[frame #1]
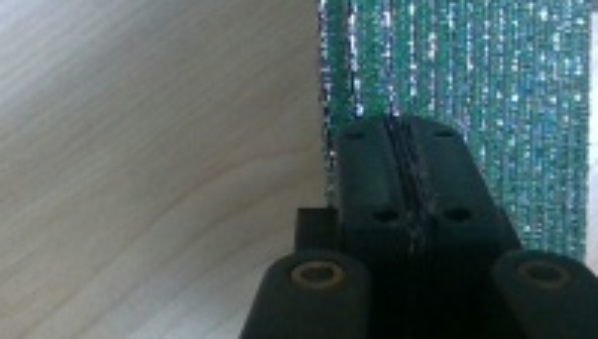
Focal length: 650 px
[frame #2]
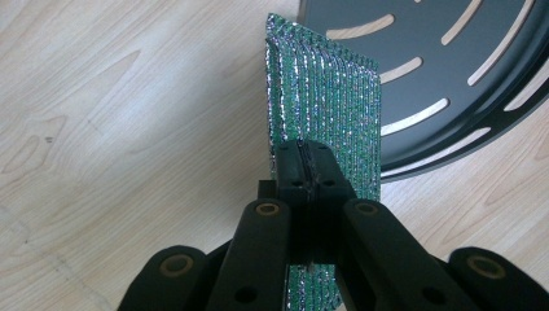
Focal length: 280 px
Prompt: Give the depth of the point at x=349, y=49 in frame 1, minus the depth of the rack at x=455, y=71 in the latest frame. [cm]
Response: -10.1

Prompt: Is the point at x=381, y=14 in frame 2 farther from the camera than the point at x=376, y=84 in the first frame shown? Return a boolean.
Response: True

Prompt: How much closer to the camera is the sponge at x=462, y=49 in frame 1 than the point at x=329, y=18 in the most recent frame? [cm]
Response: 6.9

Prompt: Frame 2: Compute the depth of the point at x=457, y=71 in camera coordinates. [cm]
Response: 22.6

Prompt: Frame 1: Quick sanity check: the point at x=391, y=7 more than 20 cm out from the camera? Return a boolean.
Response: False

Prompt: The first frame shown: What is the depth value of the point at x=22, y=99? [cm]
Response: 20.9

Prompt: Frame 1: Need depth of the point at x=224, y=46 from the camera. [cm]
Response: 21.2

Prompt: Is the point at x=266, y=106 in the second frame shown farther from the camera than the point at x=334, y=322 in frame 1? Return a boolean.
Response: True

